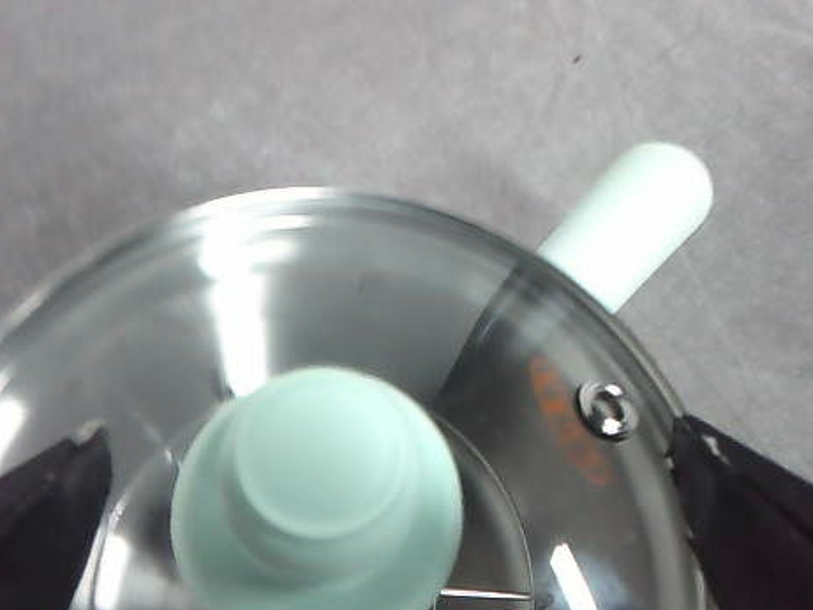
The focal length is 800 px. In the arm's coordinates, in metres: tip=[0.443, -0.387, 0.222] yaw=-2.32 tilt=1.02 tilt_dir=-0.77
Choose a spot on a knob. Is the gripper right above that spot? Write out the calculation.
Knob: at (318, 510)
Where the gripper would land: (399, 445)
Offset right in the image ≈ -0.012 m
Offset up in the image ≈ -0.011 m
Image right, in the arm's axes = (cos(yaw), sin(yaw)) = (cos(-2.32), sin(-2.32)) = (-0.681, -0.732)
Image up, in the arm's axes = (-sin(yaw), cos(yaw)) = (0.732, -0.681)
Move = offset right * image right + offset up * image up = -0.012 * (-0.681, -0.732) + (-0.011) * (0.732, -0.681) = (0.000, 0.016) m
Target = tip + move = (0.443, -0.387) + (0.000, 0.016) = (0.443, -0.371) m
Length of the move = sqrt(0.000^2 + 0.016^2) = 0.016 m
Lined up (within 0.02 m)? 0.016 < 0.02, so yes
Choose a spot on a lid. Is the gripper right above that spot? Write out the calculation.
Lid: at (556, 360)
Where the gripper would land: (399, 445)
Offset right in the image ≈ 0.037 m
Offset up in the image ≈ 0.040 m
Image right, in the arm's axes = (cos(yaw), sin(yaw)) = (cos(-2.32), sin(-2.32)) = (-0.681, -0.732)
Image up, in the arm's axes = (-sin(yaw), cos(yaw)) = (0.732, -0.681)
Move = offset right * image right + offset up * image up = 0.037 * (-0.681, -0.732) + 0.040 * (0.732, -0.681) = (0.004, -0.054) m
Target = tip + move = (0.443, -0.387) + (0.004, -0.054) = (0.447, -0.441) m
Length of the move = sqrt(0.004^2 + (-0.054)^2) = 0.054 m
Lined up (within 0.02 m)? 0.054 >= 0.02, so no
